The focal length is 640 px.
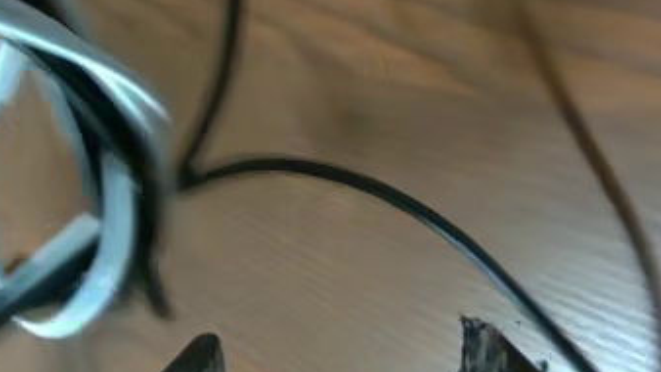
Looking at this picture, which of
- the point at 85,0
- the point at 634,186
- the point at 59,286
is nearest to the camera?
the point at 59,286

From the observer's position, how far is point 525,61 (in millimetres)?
206

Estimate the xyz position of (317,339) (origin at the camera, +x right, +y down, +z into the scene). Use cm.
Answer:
(-0.6, 6.7, 28.1)

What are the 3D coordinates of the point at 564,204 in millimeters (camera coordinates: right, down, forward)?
(73, 6, 199)

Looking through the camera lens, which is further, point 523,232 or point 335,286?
point 335,286

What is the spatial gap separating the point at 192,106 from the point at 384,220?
0.143 meters

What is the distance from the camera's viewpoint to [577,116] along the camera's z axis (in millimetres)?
195

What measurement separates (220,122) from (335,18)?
0.092m

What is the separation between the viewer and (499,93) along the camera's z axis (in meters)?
0.213

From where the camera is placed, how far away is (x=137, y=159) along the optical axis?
0.432ft

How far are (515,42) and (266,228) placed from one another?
14.8 cm

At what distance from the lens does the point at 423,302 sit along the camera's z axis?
9.44 inches

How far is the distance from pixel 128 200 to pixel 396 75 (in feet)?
0.451

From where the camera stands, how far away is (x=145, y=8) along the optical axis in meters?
0.373

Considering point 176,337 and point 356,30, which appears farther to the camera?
point 176,337

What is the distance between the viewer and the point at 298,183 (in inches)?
11.25

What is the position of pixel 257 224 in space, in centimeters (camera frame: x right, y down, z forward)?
(-3.5, 1.8, 30.8)

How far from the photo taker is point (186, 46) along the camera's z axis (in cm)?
34.4

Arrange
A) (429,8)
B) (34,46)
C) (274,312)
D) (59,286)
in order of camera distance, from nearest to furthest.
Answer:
(34,46) < (59,286) < (429,8) < (274,312)

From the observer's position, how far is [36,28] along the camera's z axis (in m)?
0.110

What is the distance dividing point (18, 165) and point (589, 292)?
0.481m

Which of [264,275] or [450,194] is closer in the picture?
[450,194]
